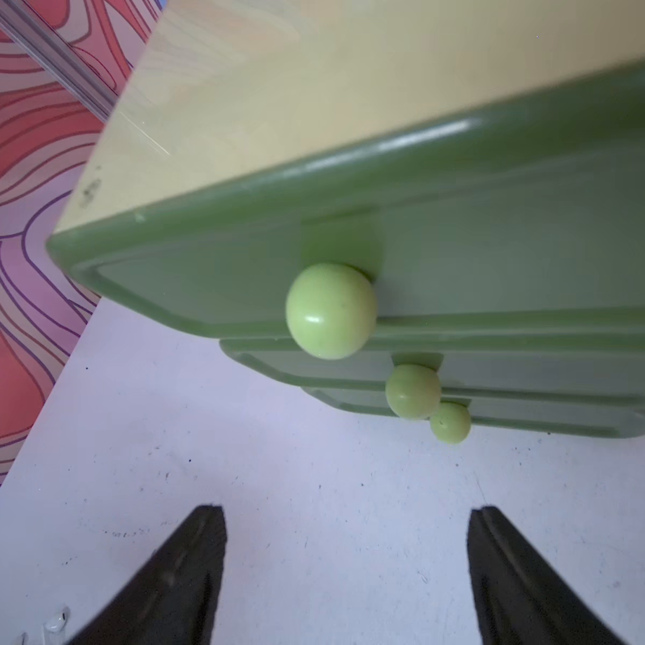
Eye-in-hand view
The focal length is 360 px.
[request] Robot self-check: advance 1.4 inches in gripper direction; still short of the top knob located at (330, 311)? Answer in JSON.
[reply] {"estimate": false}
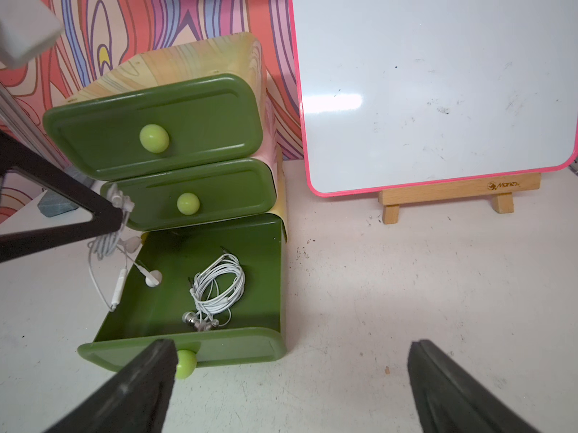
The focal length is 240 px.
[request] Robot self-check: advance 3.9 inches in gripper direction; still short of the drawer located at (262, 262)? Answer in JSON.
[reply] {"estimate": true}
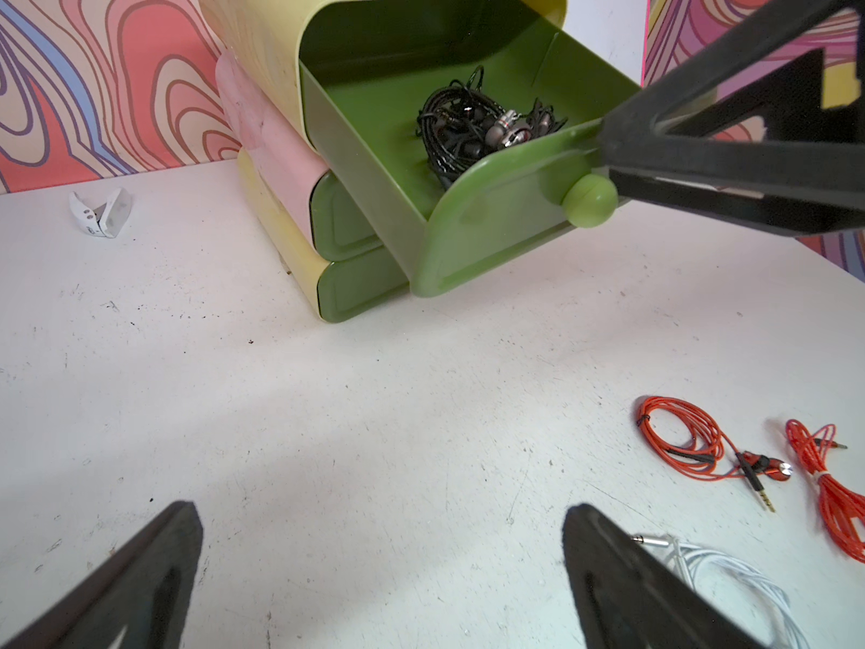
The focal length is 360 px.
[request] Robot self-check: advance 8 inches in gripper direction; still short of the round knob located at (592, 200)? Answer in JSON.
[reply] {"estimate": false}
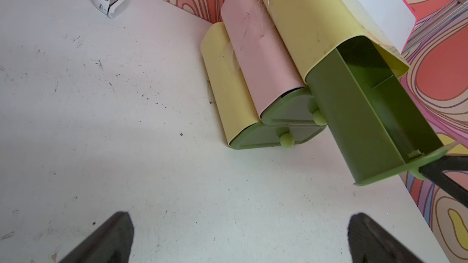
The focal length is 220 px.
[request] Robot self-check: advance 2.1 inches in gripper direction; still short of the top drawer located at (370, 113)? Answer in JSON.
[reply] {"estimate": true}
